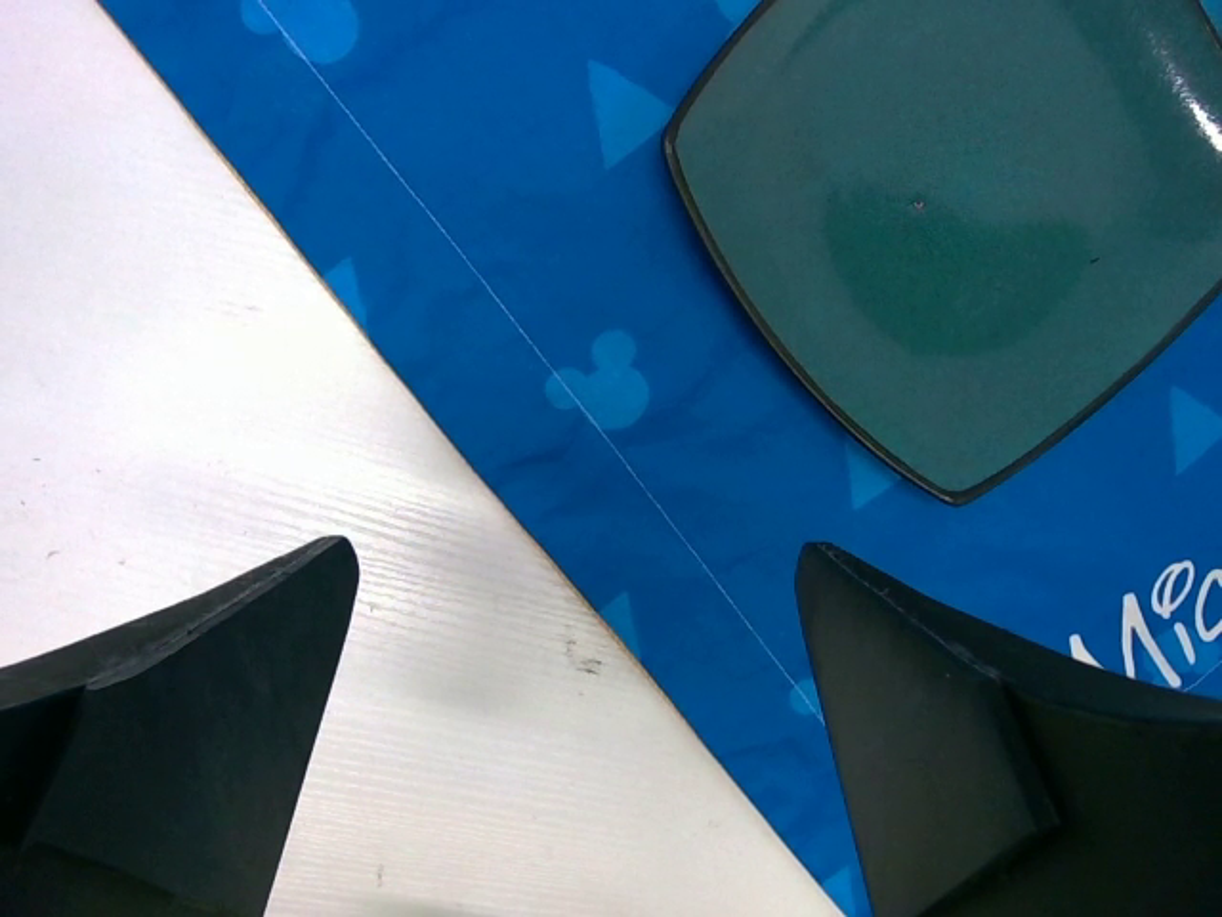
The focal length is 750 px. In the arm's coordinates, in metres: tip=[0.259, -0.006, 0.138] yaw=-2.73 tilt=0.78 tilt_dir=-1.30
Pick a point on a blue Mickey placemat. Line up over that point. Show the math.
Blue Mickey placemat: pixel (455, 153)
Going straight down, the gripper lands at: (543, 479)
Offset right in the image: about -0.030 m
Offset up in the image: about 0.111 m
Image right, in the arm's axes = (cos(yaw), sin(yaw)) = (cos(-2.73), sin(-2.73)) = (-0.916, -0.400)
Image up, in the arm's axes = (-sin(yaw), cos(yaw)) = (0.400, -0.916)
Move = offset right * image right + offset up * image up = -0.030 * (-0.916, -0.400) + 0.111 * (0.400, -0.916) = (0.072, -0.090) m
New position = tip + move = (0.259, -0.006) + (0.072, -0.090) = (0.331, -0.096) m
Length of the move = sqrt(0.072^2 + (-0.090)^2) = 0.115 m
Lined up before moving (within 0.02 m)? 0.115 >= 0.02, so no
